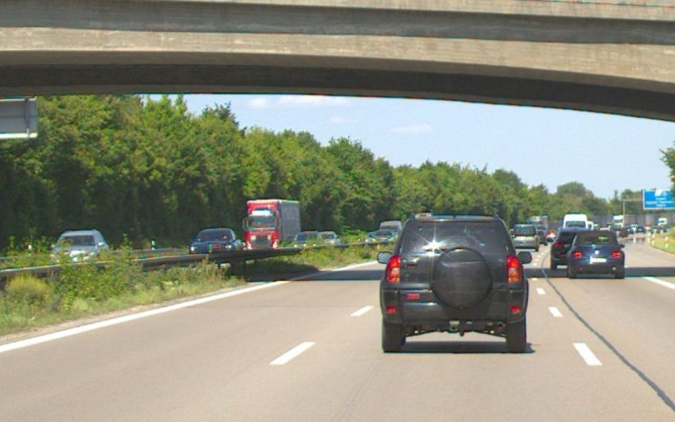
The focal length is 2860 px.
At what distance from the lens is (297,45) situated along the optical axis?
7880 centimetres

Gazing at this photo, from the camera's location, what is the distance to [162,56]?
259 feet

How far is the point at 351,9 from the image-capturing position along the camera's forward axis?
3145 inches

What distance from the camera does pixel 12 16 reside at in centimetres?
7328

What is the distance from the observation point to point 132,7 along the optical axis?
75.5 metres

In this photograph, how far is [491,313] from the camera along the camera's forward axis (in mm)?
32467
